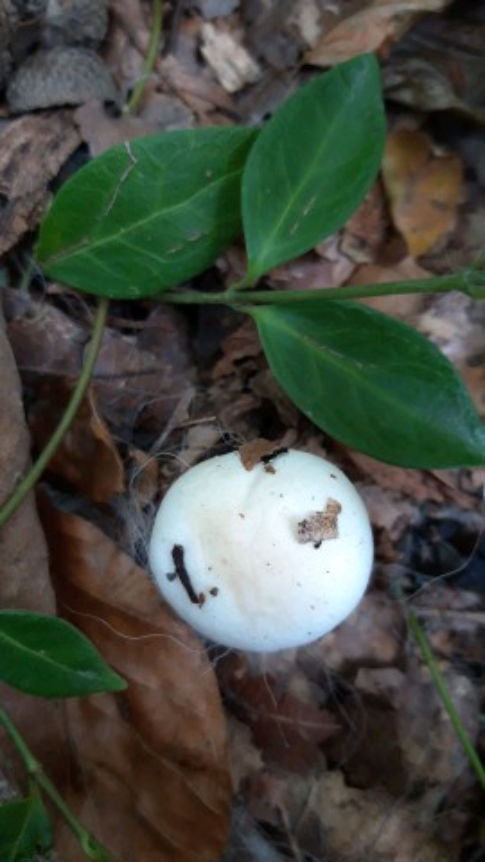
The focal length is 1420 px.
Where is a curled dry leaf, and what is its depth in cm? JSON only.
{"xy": [421, 189], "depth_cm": 25.1}
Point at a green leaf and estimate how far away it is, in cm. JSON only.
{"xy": [313, 164], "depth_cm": 22.2}
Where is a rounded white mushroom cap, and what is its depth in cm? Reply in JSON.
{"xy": [263, 550], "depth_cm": 20.8}
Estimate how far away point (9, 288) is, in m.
0.24
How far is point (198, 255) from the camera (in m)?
0.23
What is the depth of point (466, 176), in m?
0.25
